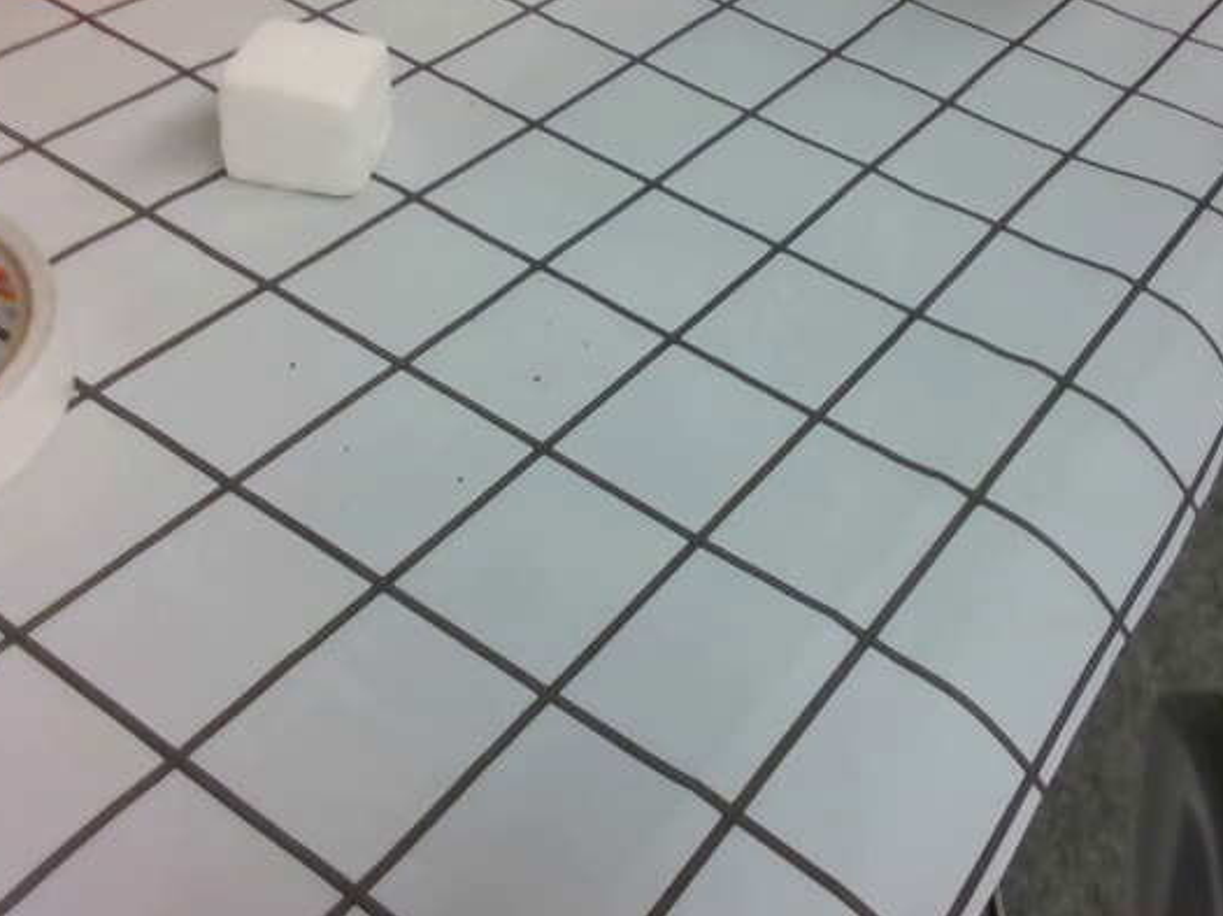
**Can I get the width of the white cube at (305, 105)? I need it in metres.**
It measures about 0.045 m.

